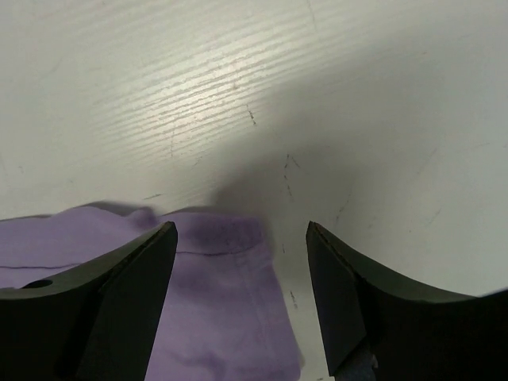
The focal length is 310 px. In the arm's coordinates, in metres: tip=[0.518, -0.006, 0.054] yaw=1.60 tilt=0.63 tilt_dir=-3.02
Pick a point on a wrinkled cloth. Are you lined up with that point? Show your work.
Wrinkled cloth: pixel (225, 329)
Going straight down, the gripper lands at: (247, 207)
Error right in the picture ≈ -0.016 m
Error up in the picture ≈ -0.089 m
Picture right, in the arm's axes = (cos(yaw), sin(yaw)) = (cos(1.60), sin(1.60)) = (-0.029, 1.000)
Picture up, in the arm's axes = (-sin(yaw), cos(yaw)) = (-1.000, -0.029)
Move = error right × picture right + error up × picture up = -0.016 × (-0.029, 1.000) + (-0.089) × (-1.000, -0.029) = (0.089, -0.013) m
New position = tip + move = (0.518, -0.006) + (0.089, -0.013) = (0.607, -0.019) m
Distance to move = √(0.089² + (-0.013)²) = 0.090 m
Lined up (within 0.02 m)? 0.090 ≥ 0.02, so no
